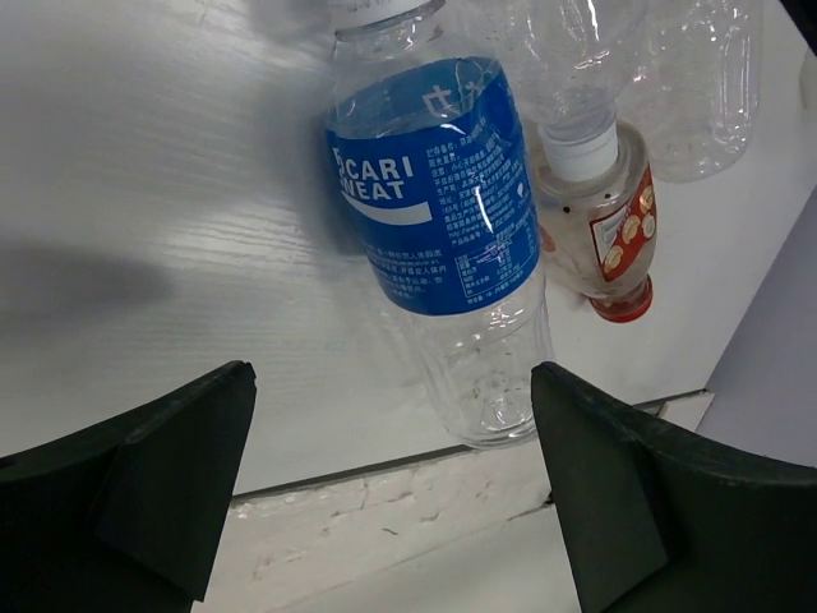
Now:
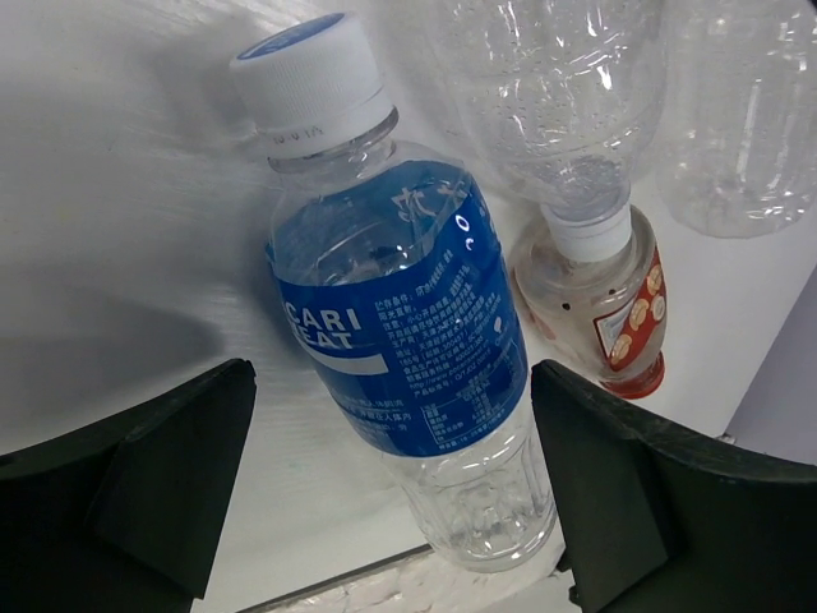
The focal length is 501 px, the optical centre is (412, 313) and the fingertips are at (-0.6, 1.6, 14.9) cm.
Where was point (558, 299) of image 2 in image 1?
[560, 203]
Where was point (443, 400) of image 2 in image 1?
[474, 252]
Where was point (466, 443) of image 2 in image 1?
[490, 300]
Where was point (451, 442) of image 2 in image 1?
[478, 296]
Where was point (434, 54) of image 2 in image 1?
out of view
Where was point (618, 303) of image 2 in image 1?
[612, 207]
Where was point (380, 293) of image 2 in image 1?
[431, 141]
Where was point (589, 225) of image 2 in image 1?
[580, 143]
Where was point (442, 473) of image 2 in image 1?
[464, 335]
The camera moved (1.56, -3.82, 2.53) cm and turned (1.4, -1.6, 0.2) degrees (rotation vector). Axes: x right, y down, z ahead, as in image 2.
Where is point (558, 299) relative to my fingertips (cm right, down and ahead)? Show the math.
Same point in image 1: (560, 203)
Lens distortion: small
Without the rotation = (560, 203) rotated by (-1.4, 1.6, -0.2) degrees = (574, 214)
Shift in y = 214 - 299 = -85 px
Pixels from centre = 214 - 313 = -99 px
Depth = (focal length · move down - pixels from centre · move ahead) / shift = (501 · (-3.82) - (-99) · 2.53) / (-85) = (-1913.82 - (-250.47)) / (-85) = -1663.35 / (-85) = 19.6 cm
Right of the camera = (x - centre x) · depth / focal length = (558 - 412) · 19.6 / 501 = 5.7 cm
Down from the camera = (y - centre y) · depth / focal length = (299 - 313) · 19.6 / 501 = -0.5 cm
From the fingertips = (right, down, depth) - fingertips = (5.7, -0.5, 19.6) - (-0.6, 1.6, 14.9) = (6.3, -2.1, 4.7) cm
If I closed now, would that point be between the fingertips? no
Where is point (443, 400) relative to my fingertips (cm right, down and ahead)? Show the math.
Same point in image 1: (474, 252)
Lens distortion: small
Without the rotation = (474, 252) rotated by (-1.4, 1.6, -0.2) degrees = (488, 264)
Shift in y = 264 - 400 = -136 px
Pixels from centre = 264 - 313 = -49 px
Depth = (focal length · move down - pixels from centre · move ahead) / shift = (501 · (-3.82) - (-49) · 2.53) / (-136) = (-1913.82 - (-123.97)) / (-136) = -1789.85 / (-136) = 13.2 cm
Right of the camera = (x - centre x) · depth / focal length = (443 - 412) · 13.2 / 501 = 0.8 cm
Down from the camera = (y - centre y) · depth / focal length = (400 - 313) · 13.2 / 501 = 2.3 cm
From the fingertips = (right, down, depth) - fingertips = (0.8, 2.3, 13.2) - (-0.6, 1.6, 14.9) = (1.4, 0.7, -1.7) cm
If I closed now, would that point be between the fingertips? yes
